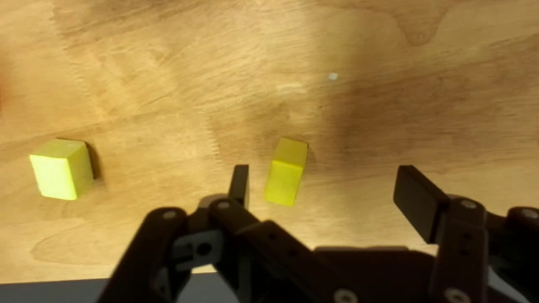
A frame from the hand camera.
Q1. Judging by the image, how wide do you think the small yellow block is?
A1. roughly 1.9 centimeters

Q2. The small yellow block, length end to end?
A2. roughly 4.2 centimeters

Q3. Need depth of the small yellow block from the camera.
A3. roughly 17.8 centimeters

